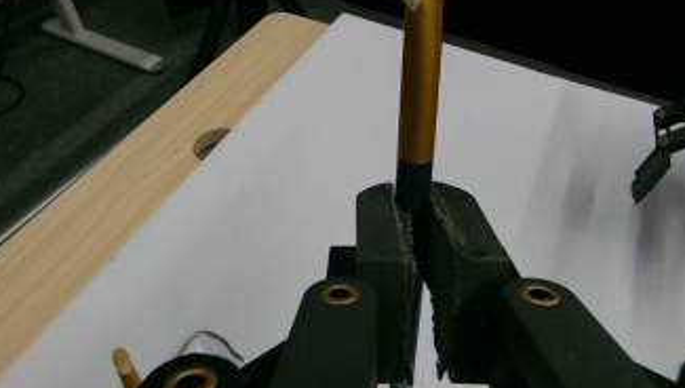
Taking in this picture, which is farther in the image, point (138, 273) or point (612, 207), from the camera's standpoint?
point (612, 207)

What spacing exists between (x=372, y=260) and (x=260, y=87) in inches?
17.97

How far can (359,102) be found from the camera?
46.4 cm

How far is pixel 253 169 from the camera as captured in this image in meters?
0.404

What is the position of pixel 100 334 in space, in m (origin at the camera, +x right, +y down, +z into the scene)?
(-0.158, 0.092, 0.309)

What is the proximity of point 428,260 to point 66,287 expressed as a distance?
0.343m

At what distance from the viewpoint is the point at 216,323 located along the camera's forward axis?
31.6 centimetres

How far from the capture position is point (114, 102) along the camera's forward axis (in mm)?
1449

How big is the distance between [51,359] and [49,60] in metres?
1.589

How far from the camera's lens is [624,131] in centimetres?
45.0

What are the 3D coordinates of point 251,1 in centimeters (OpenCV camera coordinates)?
(-30.2, -64.8, 155.0)

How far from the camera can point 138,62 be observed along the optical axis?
1531 mm

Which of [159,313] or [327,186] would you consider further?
[327,186]

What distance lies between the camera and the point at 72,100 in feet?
4.742

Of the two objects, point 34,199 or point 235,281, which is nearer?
point 235,281

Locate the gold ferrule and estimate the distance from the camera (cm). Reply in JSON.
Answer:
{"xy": [420, 87], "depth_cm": 8.9}

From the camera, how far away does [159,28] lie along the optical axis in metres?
1.704

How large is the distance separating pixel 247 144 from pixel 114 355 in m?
0.271
